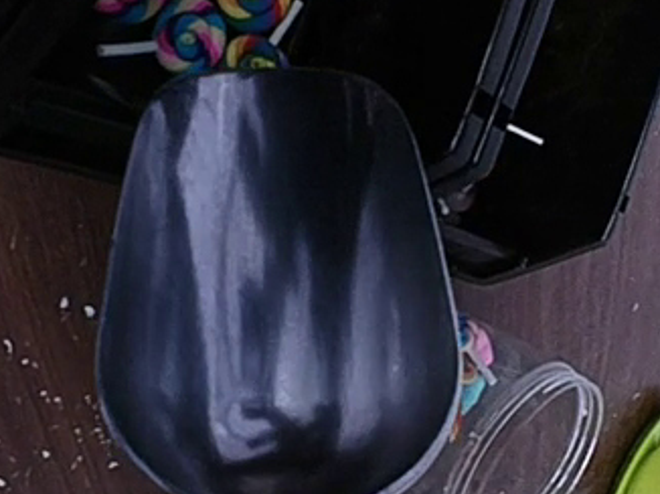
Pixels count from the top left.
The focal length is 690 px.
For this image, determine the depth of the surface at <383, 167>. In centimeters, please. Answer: 13.0 centimeters
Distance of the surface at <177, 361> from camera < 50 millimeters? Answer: no
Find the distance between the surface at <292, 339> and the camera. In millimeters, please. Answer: 113 millimeters
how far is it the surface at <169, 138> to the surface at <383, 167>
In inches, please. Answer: 1.6 inches
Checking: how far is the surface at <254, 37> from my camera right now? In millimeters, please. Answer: 205 millimeters
